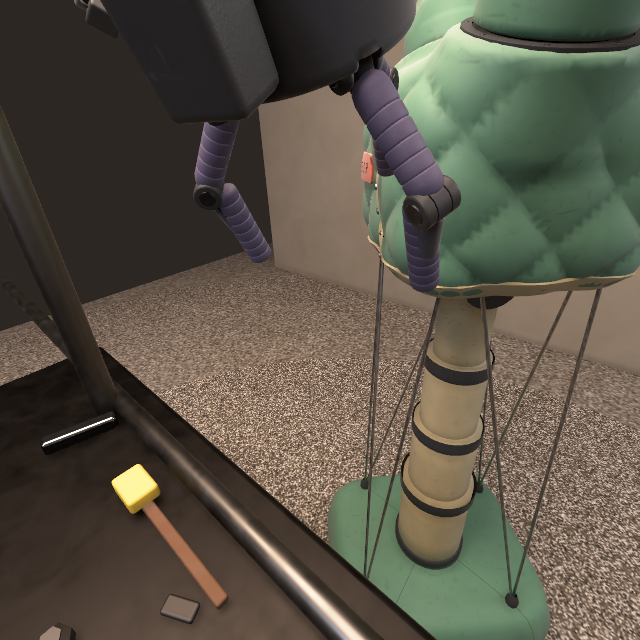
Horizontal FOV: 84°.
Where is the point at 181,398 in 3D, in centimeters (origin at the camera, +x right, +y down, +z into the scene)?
(-70.5, 40.0, 181.6)

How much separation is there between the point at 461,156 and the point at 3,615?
646 millimetres

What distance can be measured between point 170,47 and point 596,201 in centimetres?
44.6

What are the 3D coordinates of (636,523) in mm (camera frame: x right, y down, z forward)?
(1041, 670, 1173)

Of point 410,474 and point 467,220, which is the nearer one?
point 467,220

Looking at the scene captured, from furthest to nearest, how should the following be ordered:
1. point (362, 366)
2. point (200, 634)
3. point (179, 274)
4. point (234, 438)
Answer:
point (179, 274), point (362, 366), point (234, 438), point (200, 634)

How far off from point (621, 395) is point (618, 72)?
1.922m

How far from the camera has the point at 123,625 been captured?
13.46 inches

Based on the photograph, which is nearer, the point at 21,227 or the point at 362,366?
the point at 21,227

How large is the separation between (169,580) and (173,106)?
44.6 centimetres

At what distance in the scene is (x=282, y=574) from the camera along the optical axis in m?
0.354

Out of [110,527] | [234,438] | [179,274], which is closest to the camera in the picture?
[110,527]

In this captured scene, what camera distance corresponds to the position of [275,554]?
14.51 inches

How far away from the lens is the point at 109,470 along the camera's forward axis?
500mm

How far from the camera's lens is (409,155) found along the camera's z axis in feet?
0.389

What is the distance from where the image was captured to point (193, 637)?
1.088ft

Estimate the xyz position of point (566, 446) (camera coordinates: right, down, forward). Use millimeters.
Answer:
(1006, 516, 1456)

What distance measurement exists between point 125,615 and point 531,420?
1685 mm

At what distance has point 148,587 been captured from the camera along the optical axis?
1.212 feet

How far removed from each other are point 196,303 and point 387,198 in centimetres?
257.9

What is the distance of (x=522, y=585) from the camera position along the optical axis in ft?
2.821

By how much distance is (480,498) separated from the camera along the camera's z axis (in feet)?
3.478
